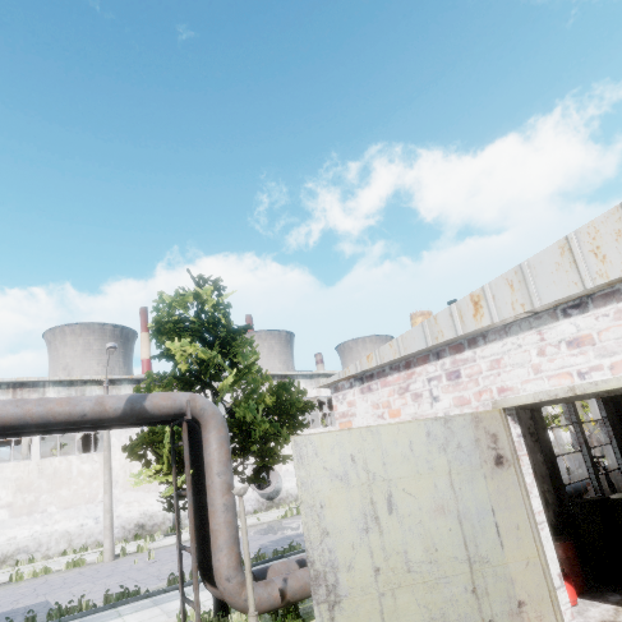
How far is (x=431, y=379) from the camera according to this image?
20.8ft

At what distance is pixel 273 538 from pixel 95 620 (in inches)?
374

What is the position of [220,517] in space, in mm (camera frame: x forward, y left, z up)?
(7906, 1849, -4237)

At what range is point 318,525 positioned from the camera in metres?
4.32

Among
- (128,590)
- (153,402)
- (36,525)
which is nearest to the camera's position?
(153,402)

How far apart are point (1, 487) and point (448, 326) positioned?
2532cm

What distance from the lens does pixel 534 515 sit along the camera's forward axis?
16.4ft

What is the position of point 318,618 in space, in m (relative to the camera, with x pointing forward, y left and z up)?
(3.99, -0.08, -3.18)

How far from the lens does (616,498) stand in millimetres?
9356

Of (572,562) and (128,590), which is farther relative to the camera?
(128,590)

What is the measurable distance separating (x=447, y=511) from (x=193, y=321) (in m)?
9.33

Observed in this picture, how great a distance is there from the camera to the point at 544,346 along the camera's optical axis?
16.6 feet

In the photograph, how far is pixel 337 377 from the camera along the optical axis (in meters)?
7.80

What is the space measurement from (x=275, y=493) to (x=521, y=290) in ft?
90.9

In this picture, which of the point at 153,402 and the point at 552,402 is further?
the point at 552,402

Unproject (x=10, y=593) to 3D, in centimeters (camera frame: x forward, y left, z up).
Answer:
(1461, 1188, -1122)

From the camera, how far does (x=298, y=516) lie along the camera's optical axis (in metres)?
24.3

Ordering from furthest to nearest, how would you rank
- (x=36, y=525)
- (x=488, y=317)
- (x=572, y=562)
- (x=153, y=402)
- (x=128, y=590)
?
(x=36, y=525)
(x=128, y=590)
(x=572, y=562)
(x=153, y=402)
(x=488, y=317)

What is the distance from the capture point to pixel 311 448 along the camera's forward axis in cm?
459

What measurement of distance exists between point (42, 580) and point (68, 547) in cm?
501

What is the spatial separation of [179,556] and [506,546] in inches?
264

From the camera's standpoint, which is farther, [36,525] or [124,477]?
[124,477]

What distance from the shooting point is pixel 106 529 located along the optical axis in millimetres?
18537
